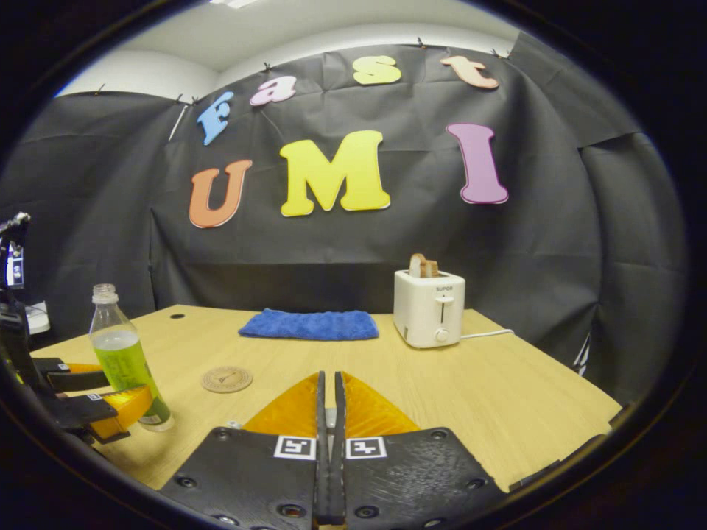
Straight-line distance, the round coaster at pixel (x=227, y=379) to the white toaster at pixel (x=428, y=308)?
Answer:
0.396 m.
What's the camera depth reading for the blue cloth at pixel (x=309, y=324)?
Answer:
0.580 m.
Guess how far the round coaster at pixel (x=227, y=379) is from the lens.
Answer:
0.298 m.
